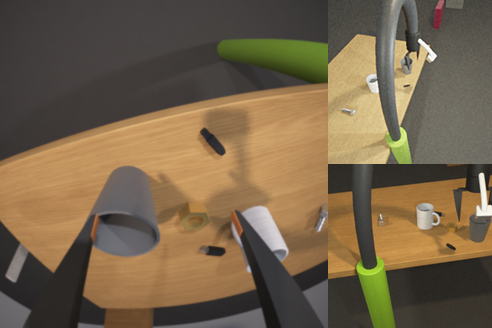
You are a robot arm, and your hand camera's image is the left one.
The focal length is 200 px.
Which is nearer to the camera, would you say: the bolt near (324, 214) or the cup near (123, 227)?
The cup is closest.
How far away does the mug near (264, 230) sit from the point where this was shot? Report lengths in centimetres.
Close to 24.7 cm.
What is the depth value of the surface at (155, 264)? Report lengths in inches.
14.4 in from the camera.
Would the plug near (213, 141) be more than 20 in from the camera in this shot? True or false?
False
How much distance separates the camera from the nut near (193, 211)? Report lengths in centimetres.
Looks like 25.7 cm.
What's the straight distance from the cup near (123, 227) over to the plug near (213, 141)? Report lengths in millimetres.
roughly 142 mm
